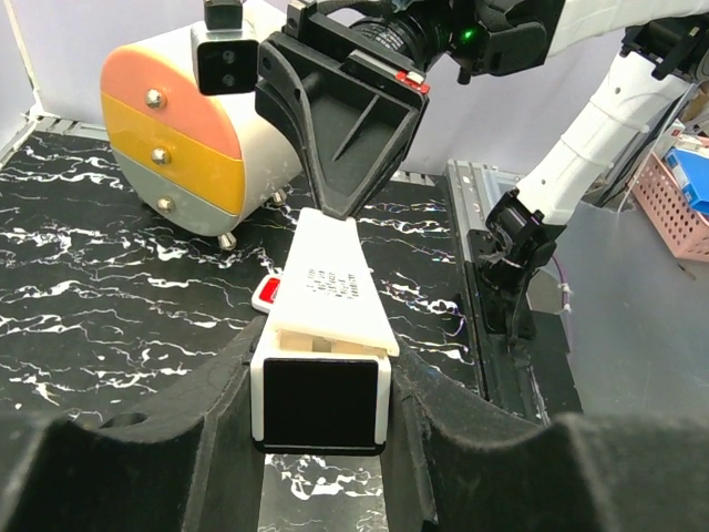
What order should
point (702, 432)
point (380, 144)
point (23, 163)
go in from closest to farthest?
point (702, 432) < point (380, 144) < point (23, 163)

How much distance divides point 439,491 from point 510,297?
2.113 feet

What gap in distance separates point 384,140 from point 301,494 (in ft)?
1.196

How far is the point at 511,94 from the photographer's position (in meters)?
0.816

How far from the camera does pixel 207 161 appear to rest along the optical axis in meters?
0.547

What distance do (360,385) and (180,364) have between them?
1.608 feet

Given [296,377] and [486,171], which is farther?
[486,171]

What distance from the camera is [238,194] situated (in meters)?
0.562

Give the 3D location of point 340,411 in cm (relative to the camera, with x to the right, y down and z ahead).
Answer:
(-0.3, 3.0, 9.9)

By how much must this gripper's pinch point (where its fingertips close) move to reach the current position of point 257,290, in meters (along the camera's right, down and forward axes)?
(-0.115, 0.013, 0.466)

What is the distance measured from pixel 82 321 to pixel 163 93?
0.283 m

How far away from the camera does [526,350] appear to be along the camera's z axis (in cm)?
64.2

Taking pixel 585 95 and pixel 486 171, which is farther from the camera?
pixel 486 171

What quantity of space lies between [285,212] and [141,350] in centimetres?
30.6

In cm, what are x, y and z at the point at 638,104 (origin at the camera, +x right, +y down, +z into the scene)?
(29.0, -16.5, 50.2)

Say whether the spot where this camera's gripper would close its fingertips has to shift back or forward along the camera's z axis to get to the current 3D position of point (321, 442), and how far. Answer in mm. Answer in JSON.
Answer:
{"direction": "back", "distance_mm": 50}

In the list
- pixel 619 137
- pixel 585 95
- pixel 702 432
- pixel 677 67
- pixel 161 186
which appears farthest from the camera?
pixel 585 95

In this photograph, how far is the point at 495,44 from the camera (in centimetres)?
33.0

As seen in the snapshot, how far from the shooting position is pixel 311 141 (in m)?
0.251

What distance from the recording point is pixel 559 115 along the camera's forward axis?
84.2 cm

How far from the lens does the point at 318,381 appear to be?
9.8 cm

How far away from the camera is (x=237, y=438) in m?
0.095

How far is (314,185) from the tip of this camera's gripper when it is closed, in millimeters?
111

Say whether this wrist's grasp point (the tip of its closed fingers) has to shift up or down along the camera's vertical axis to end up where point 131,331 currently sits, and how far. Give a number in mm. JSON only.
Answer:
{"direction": "down", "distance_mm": 59}

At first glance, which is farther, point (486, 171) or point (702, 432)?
point (486, 171)

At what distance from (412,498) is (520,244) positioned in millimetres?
564

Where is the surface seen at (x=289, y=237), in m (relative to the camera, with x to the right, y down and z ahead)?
(-0.096, -0.042, 0.705)
